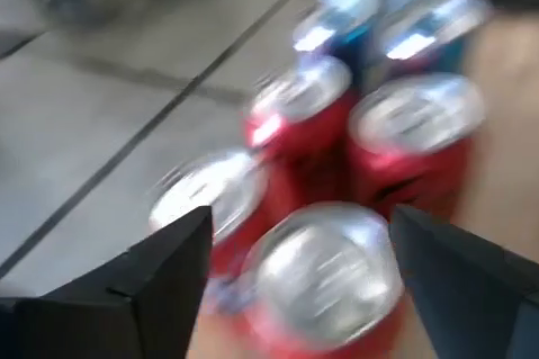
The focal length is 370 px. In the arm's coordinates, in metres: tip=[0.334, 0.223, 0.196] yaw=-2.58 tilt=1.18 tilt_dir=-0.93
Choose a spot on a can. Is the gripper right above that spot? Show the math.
Can: at (326, 269)
Going straight down, the gripper lands at: (318, 278)
Error right in the picture: about 0.004 m
Error up in the picture: about 0.004 m
Picture right, in the arm's axes = (cos(yaw), sin(yaw)) = (cos(-2.58), sin(-2.58)) = (-0.846, -0.533)
Picture up, in the arm's axes = (-sin(yaw), cos(yaw)) = (0.533, -0.846)
Move = error right * picture right + error up * picture up = 0.004 * (-0.846, -0.533) + 0.004 * (0.533, -0.846) = (-0.001, -0.006) m
Target = tip + move = (0.334, 0.223) + (-0.001, -0.006) = (0.333, 0.217) m
Distance to move = sqrt((-0.001)^2 + (-0.006)^2) = 0.006 m
Lined up (within 0.02 m)? 0.006 < 0.02, so yes
